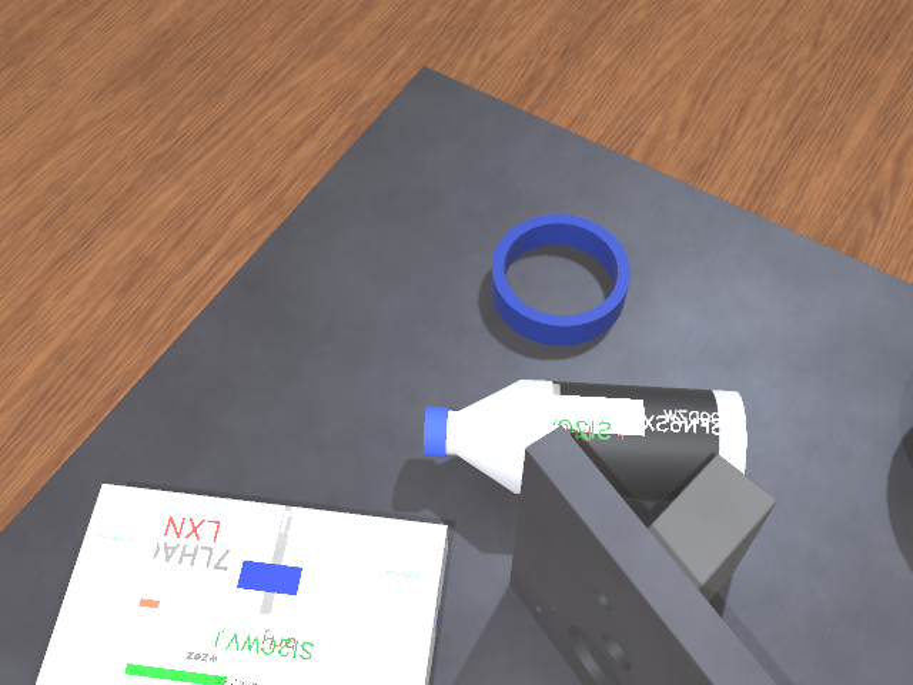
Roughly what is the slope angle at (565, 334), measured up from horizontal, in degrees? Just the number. 90
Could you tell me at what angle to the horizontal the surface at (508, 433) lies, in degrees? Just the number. 38
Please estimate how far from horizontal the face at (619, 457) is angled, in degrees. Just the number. 42
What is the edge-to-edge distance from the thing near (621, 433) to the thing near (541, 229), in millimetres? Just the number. 53
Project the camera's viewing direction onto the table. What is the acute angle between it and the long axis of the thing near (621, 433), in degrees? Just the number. 86
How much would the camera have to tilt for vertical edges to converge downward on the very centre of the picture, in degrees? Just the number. 32
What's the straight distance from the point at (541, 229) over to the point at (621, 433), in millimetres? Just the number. 190
